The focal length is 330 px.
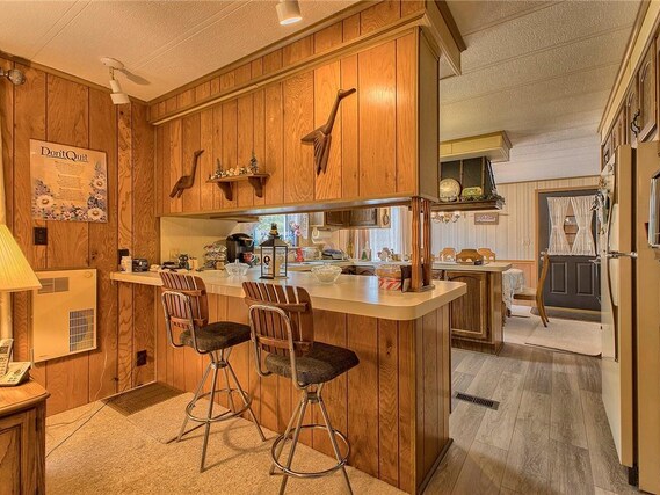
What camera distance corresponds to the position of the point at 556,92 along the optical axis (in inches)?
109

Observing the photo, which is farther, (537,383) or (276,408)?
(537,383)

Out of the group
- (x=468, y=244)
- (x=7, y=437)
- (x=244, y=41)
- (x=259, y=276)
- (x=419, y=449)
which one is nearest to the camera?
(x=7, y=437)

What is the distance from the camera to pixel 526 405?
2523mm

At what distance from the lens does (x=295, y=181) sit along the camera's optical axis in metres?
2.16

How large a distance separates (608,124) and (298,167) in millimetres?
3108

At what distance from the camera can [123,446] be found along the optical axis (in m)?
2.02

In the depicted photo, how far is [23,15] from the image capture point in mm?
1846

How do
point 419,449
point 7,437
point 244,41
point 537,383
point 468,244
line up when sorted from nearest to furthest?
point 7,437 < point 419,449 < point 244,41 < point 537,383 < point 468,244

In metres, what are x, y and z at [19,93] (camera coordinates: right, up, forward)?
(-2.13, 1.06, 2.29)

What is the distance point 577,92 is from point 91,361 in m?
4.53

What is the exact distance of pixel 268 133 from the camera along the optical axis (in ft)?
7.52

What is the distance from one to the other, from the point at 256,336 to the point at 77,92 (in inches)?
97.9

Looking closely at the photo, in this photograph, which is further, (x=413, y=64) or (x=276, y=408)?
(x=276, y=408)

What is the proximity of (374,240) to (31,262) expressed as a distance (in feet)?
14.8

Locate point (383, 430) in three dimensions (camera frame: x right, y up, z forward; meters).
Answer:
(0.28, -0.95, 1.72)

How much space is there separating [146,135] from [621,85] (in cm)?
388

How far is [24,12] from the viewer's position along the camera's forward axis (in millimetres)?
1817

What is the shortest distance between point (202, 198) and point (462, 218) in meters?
6.14

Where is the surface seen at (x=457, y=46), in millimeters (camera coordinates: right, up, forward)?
(799, 1255, 2066)

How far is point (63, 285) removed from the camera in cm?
244

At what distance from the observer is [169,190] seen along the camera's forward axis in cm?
296

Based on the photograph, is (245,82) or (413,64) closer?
(413,64)
